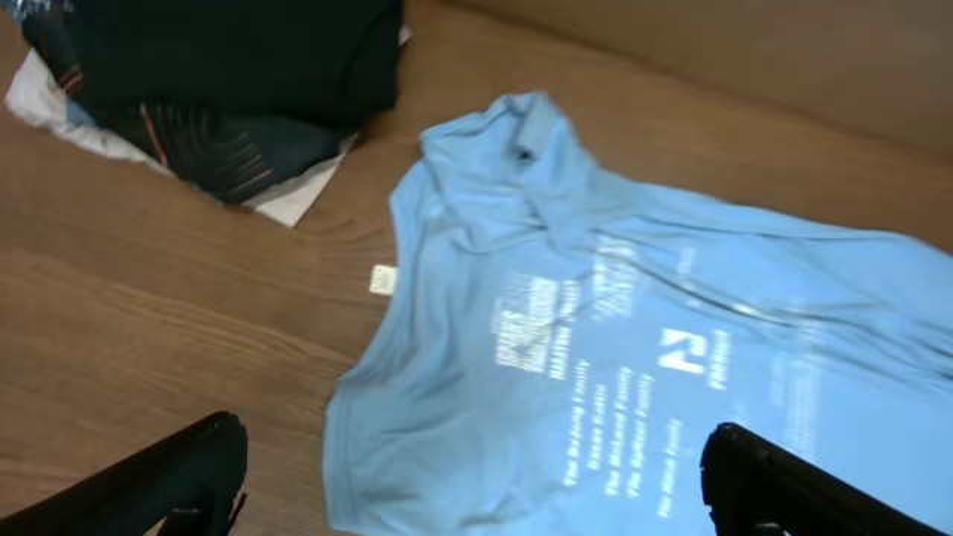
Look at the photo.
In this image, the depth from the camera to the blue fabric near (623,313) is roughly 46.7 cm.
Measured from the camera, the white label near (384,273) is 45.8 cm away.
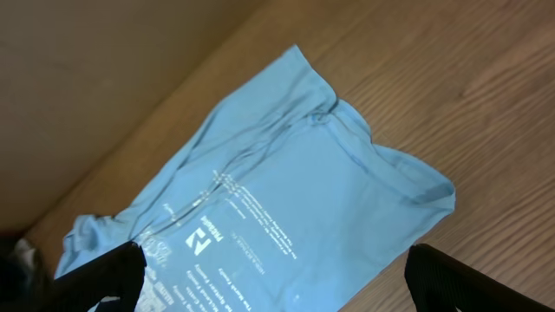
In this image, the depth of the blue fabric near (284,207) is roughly 48.8 cm.
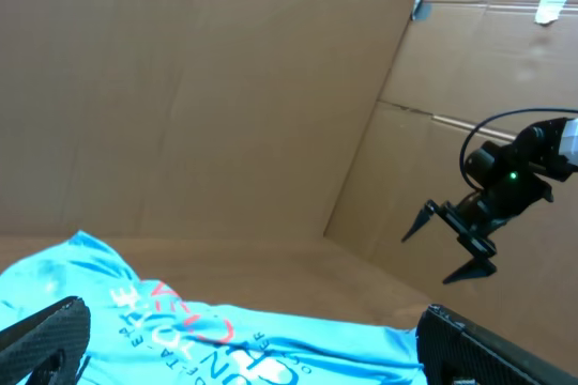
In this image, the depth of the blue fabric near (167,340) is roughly 44.1 cm.
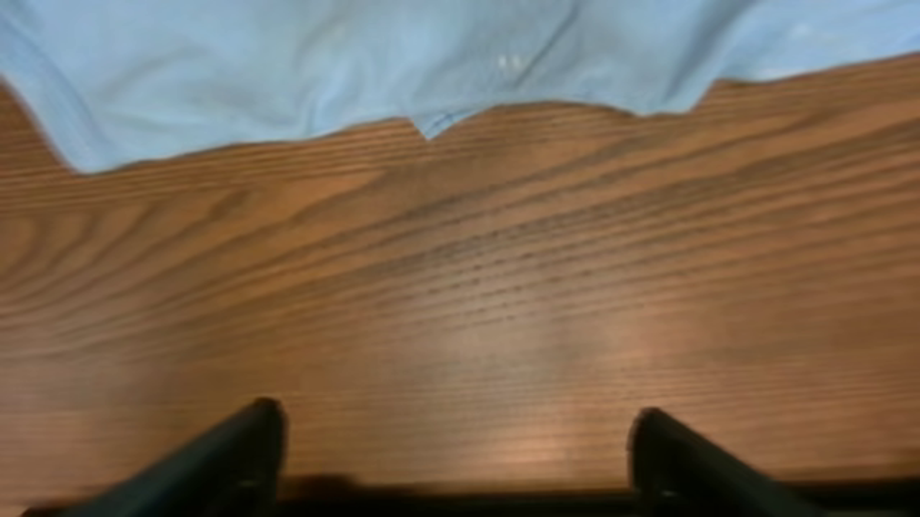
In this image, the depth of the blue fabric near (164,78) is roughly 19.9 cm.
